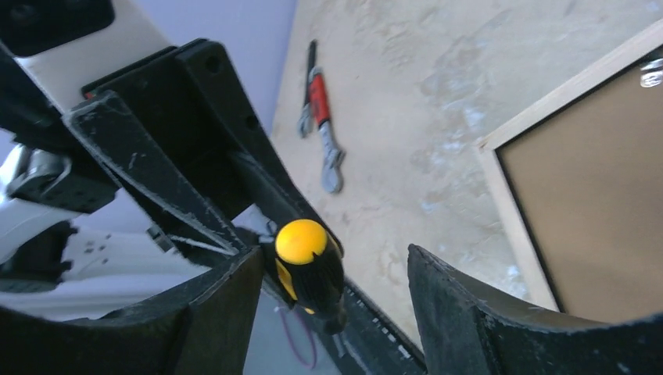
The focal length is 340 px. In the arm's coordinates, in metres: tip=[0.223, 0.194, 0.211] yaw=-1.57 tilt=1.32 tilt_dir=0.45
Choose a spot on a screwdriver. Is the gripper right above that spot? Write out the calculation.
Screwdriver: pixel (309, 266)
Going straight down, the gripper lands at: (333, 252)
Error right in the image ~ 0.005 m (measured in the arm's xy plane; from this camera angle, the point appears left of the landing spot)
Error up in the image ~ -0.006 m
Image right, in the arm's axes = (cos(yaw), sin(yaw)) = (cos(-1.57), sin(-1.57)) = (0.001, -1.000)
Image up, in the arm's axes = (-sin(yaw), cos(yaw)) = (1.000, 0.001)
Move = error right * image right + error up * image up = 0.005 * (0.001, -1.000) + (-0.006) * (1.000, 0.001) = (-0.006, -0.005) m
Goal = tip + move = (0.223, 0.194) + (-0.006, -0.005) = (0.217, 0.189) m
Length of the move = sqrt((-0.006)**2 + (-0.005)**2) = 0.008 m
Lined up (within 0.02 m)? 0.008 < 0.02, so yes
